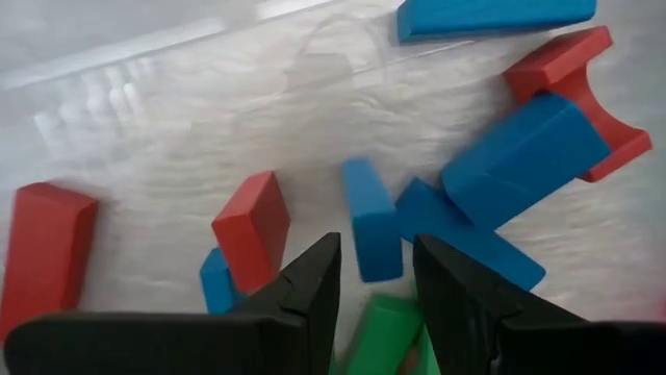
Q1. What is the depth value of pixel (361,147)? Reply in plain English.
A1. Pixel (361,147) is at a depth of 17.6 centimetres.

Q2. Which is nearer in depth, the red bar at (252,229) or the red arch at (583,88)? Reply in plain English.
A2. When the red bar at (252,229) and the red arch at (583,88) are compared by distance to the camera, the closer is the red bar.

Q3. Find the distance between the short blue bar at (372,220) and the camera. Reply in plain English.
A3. The short blue bar at (372,220) has a depth from the camera of 11.3 centimetres.

